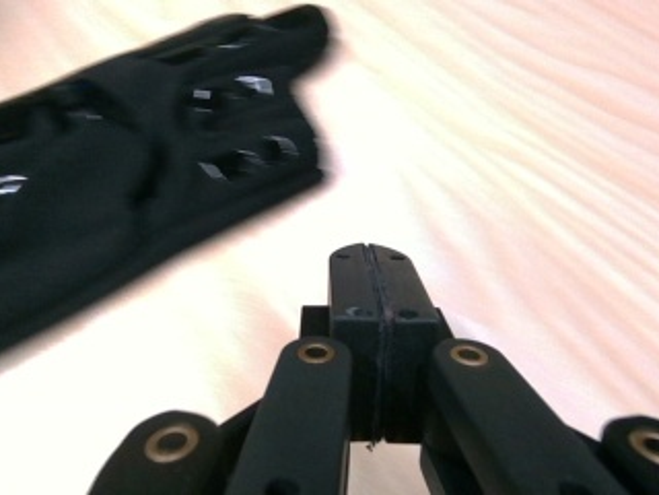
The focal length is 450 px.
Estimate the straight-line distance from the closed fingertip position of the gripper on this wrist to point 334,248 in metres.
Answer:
0.049

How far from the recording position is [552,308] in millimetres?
153

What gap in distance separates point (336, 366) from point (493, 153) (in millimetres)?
140

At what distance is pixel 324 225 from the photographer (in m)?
0.164

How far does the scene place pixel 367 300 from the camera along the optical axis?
0.083 meters

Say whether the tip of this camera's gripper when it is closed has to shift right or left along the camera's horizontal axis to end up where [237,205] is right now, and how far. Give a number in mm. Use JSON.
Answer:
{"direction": "left", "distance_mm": 40}

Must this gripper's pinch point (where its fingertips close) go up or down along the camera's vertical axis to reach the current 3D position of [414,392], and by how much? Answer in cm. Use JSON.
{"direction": "down", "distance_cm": 1.7}

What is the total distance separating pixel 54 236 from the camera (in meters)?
0.148

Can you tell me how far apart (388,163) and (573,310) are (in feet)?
0.276

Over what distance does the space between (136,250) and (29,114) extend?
6.7cm

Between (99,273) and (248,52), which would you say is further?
(248,52)

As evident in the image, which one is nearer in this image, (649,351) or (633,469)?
(633,469)

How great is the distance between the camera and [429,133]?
0.602 ft

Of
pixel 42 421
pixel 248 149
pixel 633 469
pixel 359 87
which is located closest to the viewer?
pixel 633 469

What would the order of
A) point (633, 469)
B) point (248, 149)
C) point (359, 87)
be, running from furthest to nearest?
point (359, 87), point (248, 149), point (633, 469)

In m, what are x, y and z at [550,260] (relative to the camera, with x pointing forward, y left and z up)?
(0.160, -0.079, -0.005)

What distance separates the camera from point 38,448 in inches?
5.16

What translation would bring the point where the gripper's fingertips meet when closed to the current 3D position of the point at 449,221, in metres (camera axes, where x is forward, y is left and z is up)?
(0.054, -0.038, 0.018)

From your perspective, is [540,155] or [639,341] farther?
[540,155]

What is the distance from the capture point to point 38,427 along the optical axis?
134 millimetres

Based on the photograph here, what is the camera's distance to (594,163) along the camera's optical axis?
7.04 inches

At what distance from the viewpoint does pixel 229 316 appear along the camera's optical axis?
0.489ft

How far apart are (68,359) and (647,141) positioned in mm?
232

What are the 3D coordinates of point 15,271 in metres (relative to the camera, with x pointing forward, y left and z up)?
(0.143, 0.103, -0.008)

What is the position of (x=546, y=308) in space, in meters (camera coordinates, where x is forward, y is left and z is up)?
(0.152, -0.073, -0.021)

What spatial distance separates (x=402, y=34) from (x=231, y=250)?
131 millimetres

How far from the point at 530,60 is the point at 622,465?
0.192 metres
